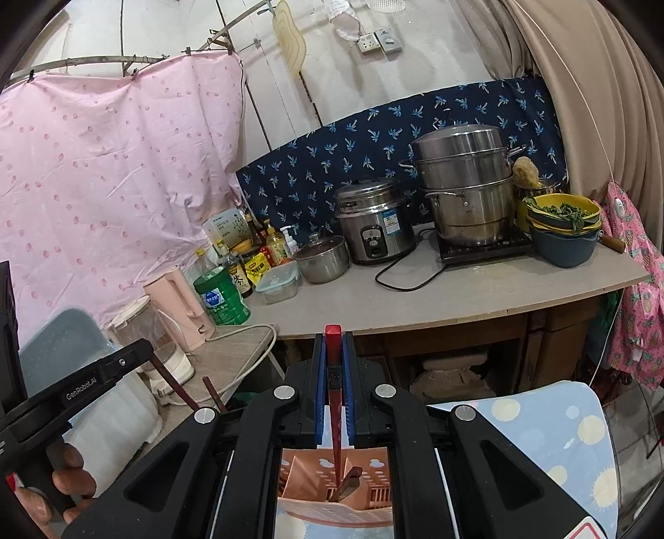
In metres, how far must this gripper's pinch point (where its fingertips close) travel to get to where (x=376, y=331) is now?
0.452

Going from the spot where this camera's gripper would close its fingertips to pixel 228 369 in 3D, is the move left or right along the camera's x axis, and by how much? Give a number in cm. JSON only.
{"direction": "left", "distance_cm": 24.6}

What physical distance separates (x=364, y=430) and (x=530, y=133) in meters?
1.071

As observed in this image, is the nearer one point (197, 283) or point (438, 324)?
point (438, 324)

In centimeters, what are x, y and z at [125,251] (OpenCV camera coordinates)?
(-65.3, -8.4, 61.0)

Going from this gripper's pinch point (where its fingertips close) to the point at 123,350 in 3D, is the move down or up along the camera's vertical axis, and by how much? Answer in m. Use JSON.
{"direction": "down", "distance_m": 0.018}

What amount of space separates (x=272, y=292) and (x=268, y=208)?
1.805 feet

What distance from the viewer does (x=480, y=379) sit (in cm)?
96.7

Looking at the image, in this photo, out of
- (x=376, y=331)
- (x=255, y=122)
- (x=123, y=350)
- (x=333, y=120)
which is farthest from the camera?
(x=255, y=122)

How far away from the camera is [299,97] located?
3.160ft

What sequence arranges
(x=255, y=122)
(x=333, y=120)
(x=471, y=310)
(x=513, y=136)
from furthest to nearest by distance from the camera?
(x=255, y=122) > (x=333, y=120) > (x=513, y=136) > (x=471, y=310)

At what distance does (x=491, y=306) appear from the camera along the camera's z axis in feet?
1.562

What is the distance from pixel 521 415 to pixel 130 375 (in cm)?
68.4

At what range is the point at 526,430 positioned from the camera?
24.2 centimetres

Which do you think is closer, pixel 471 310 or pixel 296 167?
pixel 471 310

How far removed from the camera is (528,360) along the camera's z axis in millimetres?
628

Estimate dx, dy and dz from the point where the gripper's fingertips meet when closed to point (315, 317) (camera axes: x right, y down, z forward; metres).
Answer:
(-0.050, 0.069, 0.559)

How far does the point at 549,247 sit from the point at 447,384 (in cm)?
71.7

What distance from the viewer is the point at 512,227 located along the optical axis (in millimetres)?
610

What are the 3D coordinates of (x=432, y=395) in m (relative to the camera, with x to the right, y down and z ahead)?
(0.426, 0.502, 0.970)

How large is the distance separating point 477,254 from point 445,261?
94mm

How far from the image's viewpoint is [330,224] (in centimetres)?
116.6

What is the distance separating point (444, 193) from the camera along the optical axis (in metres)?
0.594

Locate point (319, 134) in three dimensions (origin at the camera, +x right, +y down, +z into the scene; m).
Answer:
(-0.059, -0.590, 0.932)

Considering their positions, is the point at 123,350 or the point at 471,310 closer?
the point at 123,350

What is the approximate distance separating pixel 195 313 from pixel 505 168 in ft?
3.049

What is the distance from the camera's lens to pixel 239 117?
1030mm
